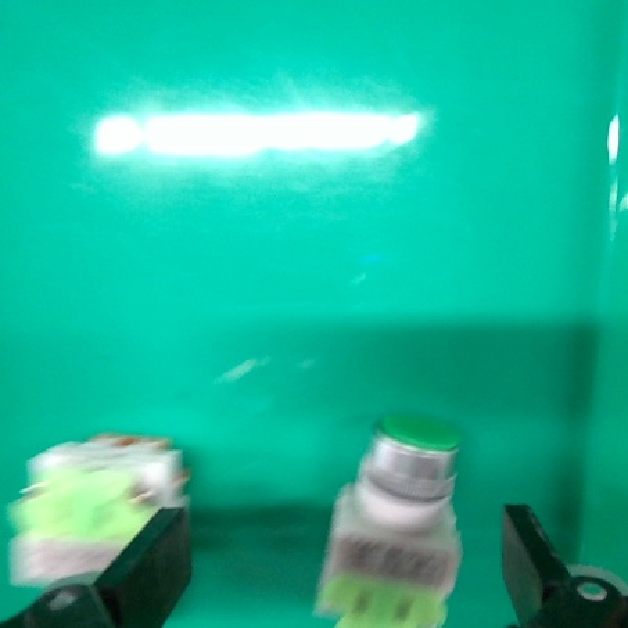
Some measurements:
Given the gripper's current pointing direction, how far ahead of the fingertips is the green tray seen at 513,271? Around 0.01m forward.
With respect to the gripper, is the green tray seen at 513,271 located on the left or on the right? Easy: right.
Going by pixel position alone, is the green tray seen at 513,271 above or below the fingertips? In the photo, the green tray seen at 513,271 is above the fingertips.
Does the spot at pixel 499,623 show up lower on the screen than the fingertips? Yes.
